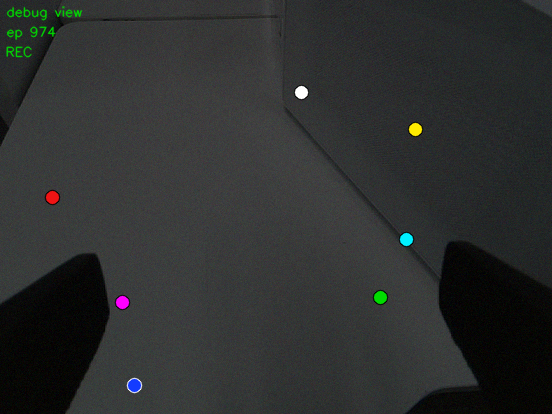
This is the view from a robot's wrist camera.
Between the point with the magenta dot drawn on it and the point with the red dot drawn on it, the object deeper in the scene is the point with the red dot drawn on it.
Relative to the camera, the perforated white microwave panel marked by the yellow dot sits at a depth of 0.342 m.
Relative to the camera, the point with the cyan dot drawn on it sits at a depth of 0.410 m.
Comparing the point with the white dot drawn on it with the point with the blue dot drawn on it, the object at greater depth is the point with the white dot drawn on it.
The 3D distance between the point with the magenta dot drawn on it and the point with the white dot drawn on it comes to 0.289 m.
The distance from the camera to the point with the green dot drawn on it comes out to 0.378 m.
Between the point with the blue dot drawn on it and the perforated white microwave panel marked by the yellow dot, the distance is 0.296 m.
